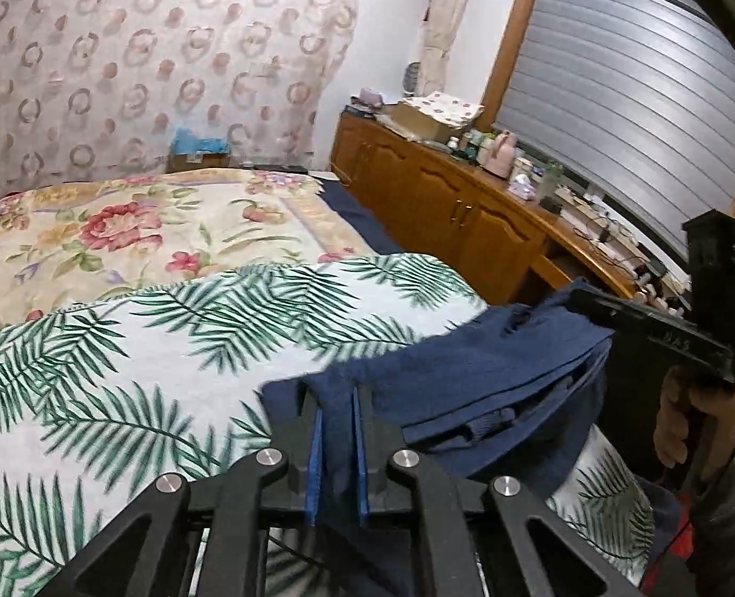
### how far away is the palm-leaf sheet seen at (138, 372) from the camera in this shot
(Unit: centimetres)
around 16.9 centimetres

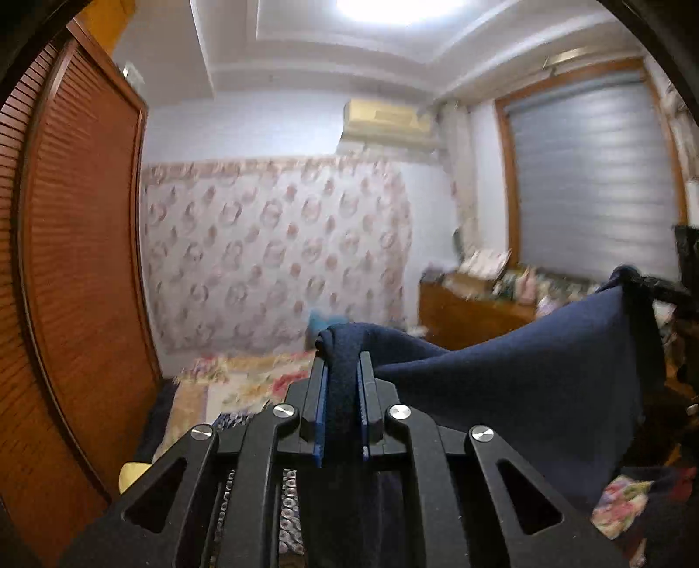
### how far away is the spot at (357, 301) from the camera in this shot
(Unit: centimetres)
around 223.4 centimetres

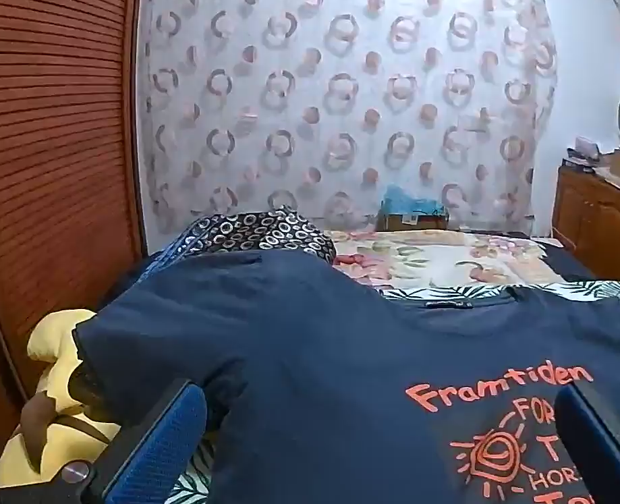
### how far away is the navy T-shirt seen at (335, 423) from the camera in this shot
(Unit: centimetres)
around 28.4 centimetres

